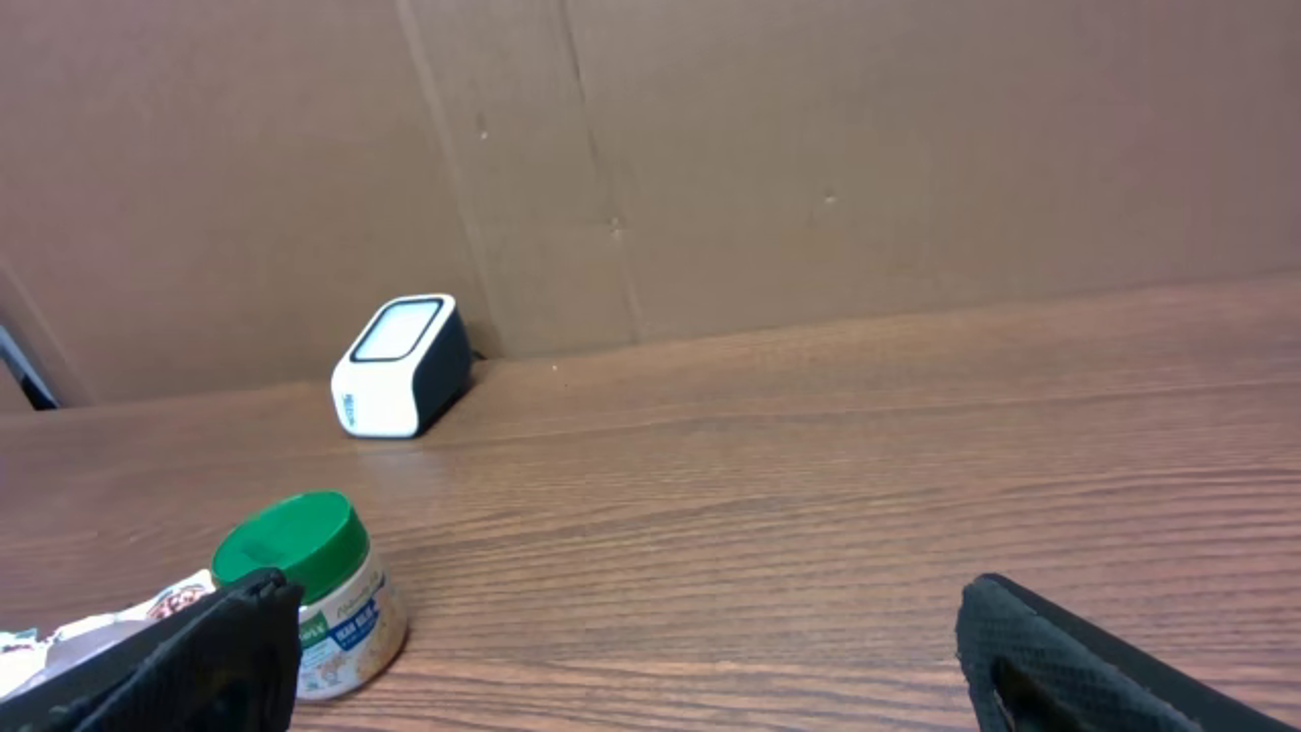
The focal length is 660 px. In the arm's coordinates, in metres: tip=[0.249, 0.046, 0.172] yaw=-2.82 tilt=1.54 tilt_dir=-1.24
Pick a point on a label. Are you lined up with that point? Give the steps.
Label: at (350, 623)
Going straight down, the gripper lands: below the image
Gap right in the image ≈ -0.176 m
Gap up in the image ≈ 0.159 m
Image right, in the arm's axes = (cos(yaw), sin(yaw)) = (cos(-2.82), sin(-2.82)) = (-0.949, -0.316)
Image up, in the arm's axes = (-sin(yaw), cos(yaw)) = (0.316, -0.949)
Move = gap right × image right + gap up × image up = -0.176 × (-0.949, -0.316) + 0.159 × (0.316, -0.949) = (0.217, -0.095) m
New position = tip + move = (0.249, 0.046) + (0.217, -0.095) = (0.466, -0.049) m
Length of the move = √(0.217² + (-0.095)²) = 0.237 m
Lined up (within 0.02 m)? 0.237 ≥ 0.02, so no
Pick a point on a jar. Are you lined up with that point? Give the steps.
Jar: at (305, 537)
Going straight down, the gripper lands: below the image
Gap right in the image ≈ -0.187 m
Gap up in the image ≈ 0.173 m
Image right, in the arm's axes = (cos(yaw), sin(yaw)) = (cos(-2.82), sin(-2.82)) = (-0.949, -0.316)
Image up, in the arm's axes = (-sin(yaw), cos(yaw)) = (0.316, -0.949)
Move = gap right × image right + gap up × image up = -0.187 × (-0.949, -0.316) + 0.173 × (0.316, -0.949) = (0.232, -0.105) m
New position = tip + move = (0.249, 0.046) + (0.232, -0.105) = (0.481, -0.059) m
Length of the move = √(0.232² + (-0.105)²) = 0.255 m
Lined up (within 0.02 m)? 0.255 ≥ 0.02, so no
